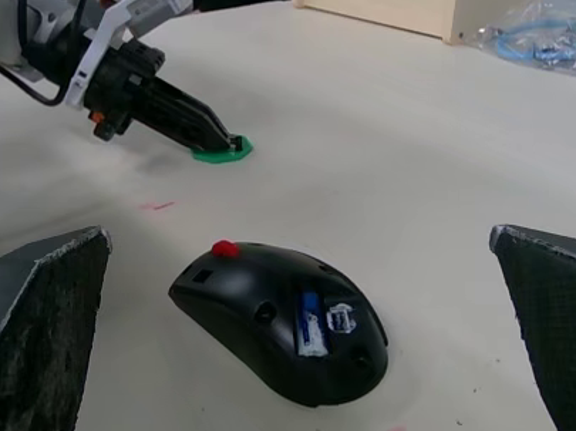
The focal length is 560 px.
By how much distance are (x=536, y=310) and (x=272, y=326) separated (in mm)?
147

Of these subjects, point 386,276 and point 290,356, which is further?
point 386,276

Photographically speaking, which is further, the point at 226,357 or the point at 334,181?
the point at 334,181

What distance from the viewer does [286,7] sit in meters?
0.865

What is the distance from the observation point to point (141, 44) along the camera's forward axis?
1.272ft

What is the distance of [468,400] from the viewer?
22.5cm

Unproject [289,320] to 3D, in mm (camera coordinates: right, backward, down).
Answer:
(0, -230, 43)

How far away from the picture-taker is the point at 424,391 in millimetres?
228

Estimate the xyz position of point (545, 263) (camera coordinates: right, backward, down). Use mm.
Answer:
(40, -89, 7)

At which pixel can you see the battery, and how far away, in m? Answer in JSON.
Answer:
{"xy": [310, 320], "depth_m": 0.231}

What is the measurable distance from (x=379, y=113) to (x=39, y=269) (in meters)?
0.439

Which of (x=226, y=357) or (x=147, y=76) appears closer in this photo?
(x=226, y=357)

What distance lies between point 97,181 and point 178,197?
6.5 cm

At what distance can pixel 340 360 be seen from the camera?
22.3cm

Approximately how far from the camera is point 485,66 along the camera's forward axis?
1.974 feet

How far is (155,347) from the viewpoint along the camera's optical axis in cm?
24.8

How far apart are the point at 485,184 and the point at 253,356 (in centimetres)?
21.7

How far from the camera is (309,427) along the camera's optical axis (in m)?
0.213
